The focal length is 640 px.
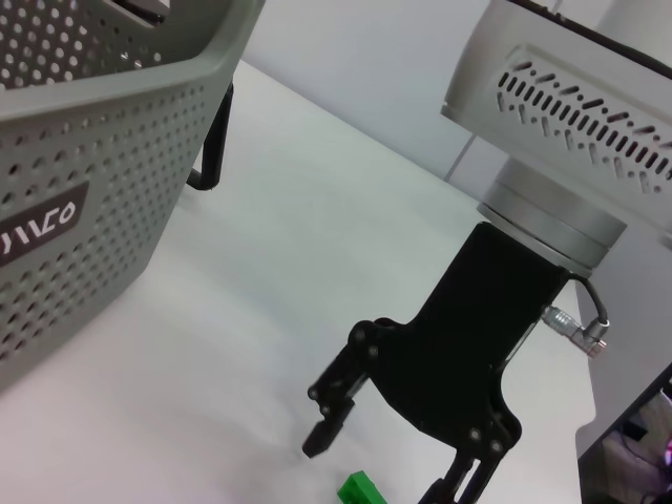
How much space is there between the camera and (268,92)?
2.718ft

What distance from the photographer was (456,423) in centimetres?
26.0

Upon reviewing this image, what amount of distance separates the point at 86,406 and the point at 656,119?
25.9 cm

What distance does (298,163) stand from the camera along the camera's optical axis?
0.676m

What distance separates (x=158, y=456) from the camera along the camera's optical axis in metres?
0.292

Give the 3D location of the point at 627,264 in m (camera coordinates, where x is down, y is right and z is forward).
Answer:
(0.010, 0.388, 0.839)

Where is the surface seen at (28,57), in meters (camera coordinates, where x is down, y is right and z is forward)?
(-0.122, -0.183, 0.395)

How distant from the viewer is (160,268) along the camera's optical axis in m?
0.409

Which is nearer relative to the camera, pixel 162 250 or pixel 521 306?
pixel 521 306

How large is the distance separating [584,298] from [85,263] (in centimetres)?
74.3

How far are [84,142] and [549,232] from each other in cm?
17.3

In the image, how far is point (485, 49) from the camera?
223 mm

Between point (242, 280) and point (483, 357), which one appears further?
point (242, 280)

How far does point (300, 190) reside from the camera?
2.023 ft

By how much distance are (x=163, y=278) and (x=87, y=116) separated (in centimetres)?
20.2

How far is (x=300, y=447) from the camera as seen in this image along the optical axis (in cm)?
33.8

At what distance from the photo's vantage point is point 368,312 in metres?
0.486

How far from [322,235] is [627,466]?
191.3 cm

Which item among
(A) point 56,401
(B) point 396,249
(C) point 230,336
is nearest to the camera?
(A) point 56,401

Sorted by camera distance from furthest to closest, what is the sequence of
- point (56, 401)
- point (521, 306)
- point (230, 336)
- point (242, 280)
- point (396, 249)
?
point (396, 249) → point (242, 280) → point (230, 336) → point (56, 401) → point (521, 306)

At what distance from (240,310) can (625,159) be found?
0.860ft

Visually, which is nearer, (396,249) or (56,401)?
(56,401)

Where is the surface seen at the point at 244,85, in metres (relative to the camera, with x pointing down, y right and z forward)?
(-0.215, -0.106, 0.806)
